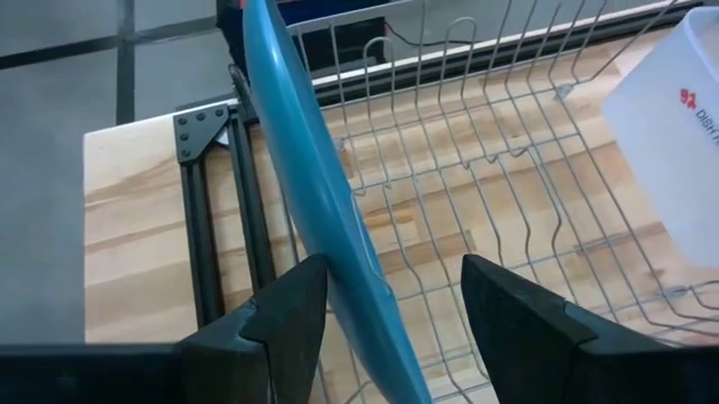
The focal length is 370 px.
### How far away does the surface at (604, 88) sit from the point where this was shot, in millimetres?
The camera is separated from the surface at (604, 88) by 429 mm.

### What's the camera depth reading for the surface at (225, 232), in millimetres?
From where the picture was taken, the surface at (225, 232) is about 375 mm away.

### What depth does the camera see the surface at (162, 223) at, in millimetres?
The surface at (162, 223) appears at a camera distance of 378 mm.

